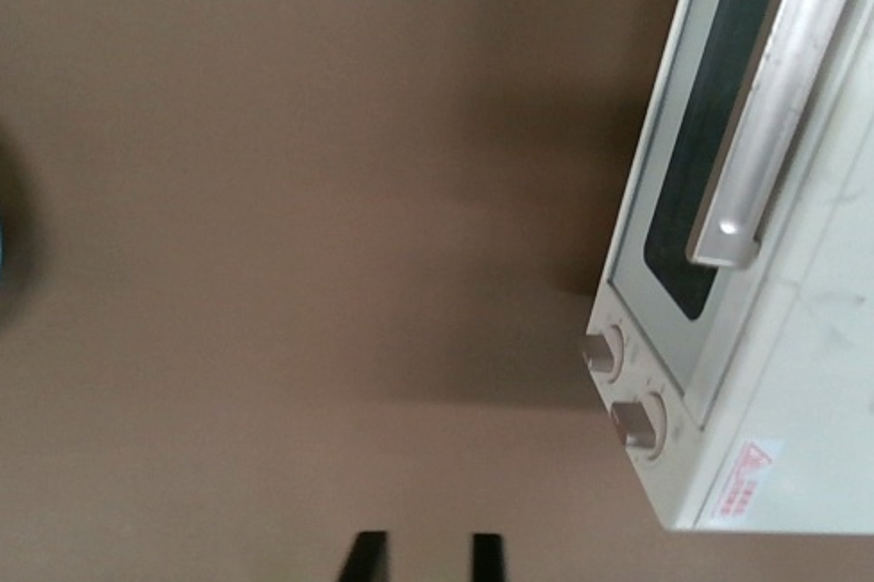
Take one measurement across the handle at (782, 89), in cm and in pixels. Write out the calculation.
Physical span ~ 2.5 cm
Edge pixels: (747, 76), (807, 99)
Span in the image = sqrt((807 - 747)**2 + (99 - 76)**2) = 64 px
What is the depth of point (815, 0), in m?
0.243
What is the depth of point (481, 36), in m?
0.408
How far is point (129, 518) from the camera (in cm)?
55.0
